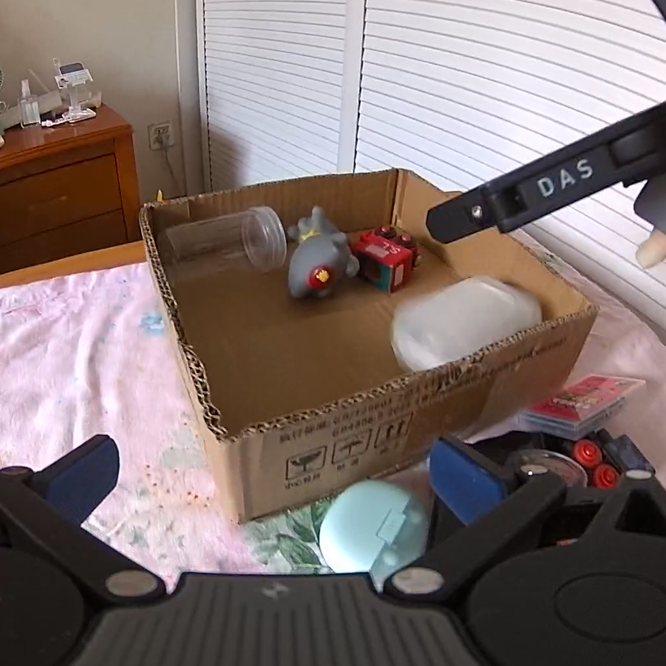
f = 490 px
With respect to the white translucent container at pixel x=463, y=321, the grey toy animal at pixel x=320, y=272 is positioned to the left in the frame.
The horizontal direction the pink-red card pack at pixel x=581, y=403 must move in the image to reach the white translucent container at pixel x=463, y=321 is left.
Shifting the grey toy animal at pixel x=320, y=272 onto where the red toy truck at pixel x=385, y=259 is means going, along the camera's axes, 5cm right, 1cm up and 3cm forward.
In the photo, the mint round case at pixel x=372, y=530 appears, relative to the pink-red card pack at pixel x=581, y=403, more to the left.
